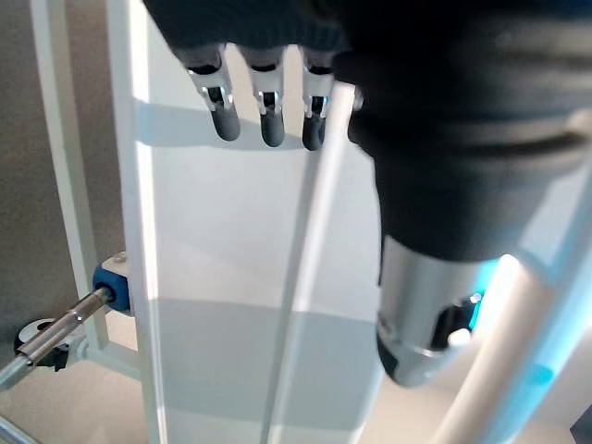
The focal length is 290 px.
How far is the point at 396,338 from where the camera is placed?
73mm

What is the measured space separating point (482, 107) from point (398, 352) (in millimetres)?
59

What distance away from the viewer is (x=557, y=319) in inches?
5.87

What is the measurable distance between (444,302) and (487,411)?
178 mm

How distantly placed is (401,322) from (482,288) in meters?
0.019

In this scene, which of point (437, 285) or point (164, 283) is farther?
point (164, 283)

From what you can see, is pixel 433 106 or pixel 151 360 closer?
pixel 433 106

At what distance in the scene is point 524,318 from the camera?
16.0cm

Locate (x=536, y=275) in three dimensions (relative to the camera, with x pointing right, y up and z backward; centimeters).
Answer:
(12.3, -2.0, -15.2)

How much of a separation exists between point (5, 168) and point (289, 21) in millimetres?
612

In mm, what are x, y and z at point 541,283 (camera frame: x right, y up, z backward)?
(125, -24, -151)

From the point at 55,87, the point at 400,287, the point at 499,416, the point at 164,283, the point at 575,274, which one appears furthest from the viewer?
the point at 55,87

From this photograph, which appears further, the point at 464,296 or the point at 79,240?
the point at 79,240

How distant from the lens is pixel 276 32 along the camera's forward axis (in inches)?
2.59

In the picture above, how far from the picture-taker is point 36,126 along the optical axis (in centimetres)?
47.3

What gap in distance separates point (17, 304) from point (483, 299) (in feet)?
2.276

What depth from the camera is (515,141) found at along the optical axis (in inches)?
1.79

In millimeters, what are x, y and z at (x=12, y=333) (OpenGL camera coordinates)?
(-503, -166, -497)

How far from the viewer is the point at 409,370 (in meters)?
0.076

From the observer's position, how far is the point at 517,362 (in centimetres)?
16.6

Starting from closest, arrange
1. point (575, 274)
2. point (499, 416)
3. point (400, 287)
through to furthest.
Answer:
point (400, 287)
point (575, 274)
point (499, 416)

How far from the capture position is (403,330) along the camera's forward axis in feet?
0.232

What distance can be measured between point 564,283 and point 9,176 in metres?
0.686
